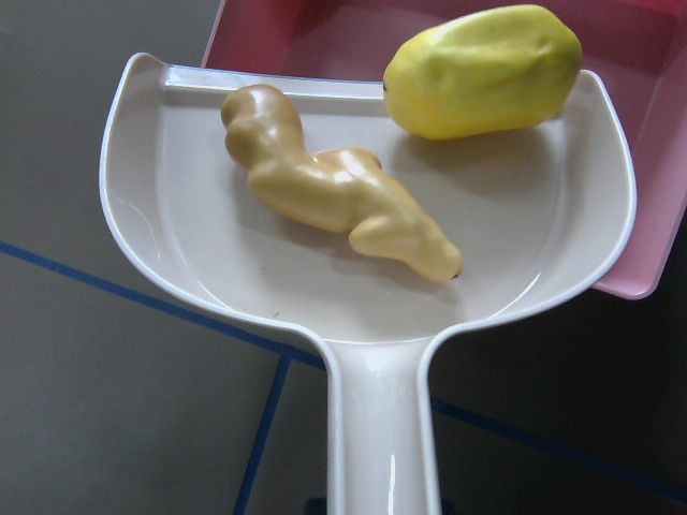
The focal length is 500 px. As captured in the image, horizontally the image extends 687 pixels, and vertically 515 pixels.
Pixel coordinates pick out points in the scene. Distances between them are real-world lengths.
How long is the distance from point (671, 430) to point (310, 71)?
404mm

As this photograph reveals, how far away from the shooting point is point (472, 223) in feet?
0.77

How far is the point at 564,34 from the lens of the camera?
0.21m

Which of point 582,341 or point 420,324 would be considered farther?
point 582,341

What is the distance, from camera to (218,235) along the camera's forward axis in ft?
0.76

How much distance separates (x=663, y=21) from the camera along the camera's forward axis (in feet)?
1.22

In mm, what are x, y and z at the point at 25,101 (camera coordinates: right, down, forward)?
(-314, -157, 490)

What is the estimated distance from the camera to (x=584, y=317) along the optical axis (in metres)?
0.39

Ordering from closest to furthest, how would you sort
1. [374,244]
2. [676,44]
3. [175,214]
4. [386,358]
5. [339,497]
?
[339,497], [386,358], [374,244], [175,214], [676,44]

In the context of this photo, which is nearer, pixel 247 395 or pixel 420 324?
pixel 420 324

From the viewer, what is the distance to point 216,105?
0.25 metres

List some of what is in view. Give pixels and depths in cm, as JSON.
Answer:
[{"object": "ginger root", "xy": [334, 188], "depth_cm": 21.0}, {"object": "cream dustpan", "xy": [205, 279], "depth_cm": 22.2}, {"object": "lemon-like fruit", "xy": [483, 70], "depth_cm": 20.7}]

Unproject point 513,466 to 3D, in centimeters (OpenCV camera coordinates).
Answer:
(13.4, 16.3, 39.5)

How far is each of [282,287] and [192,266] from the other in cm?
4.2

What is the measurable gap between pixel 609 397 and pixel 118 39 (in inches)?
20.86

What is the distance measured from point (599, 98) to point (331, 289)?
5.90 inches

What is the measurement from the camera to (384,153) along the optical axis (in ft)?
0.81

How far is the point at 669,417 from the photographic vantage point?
0.37m
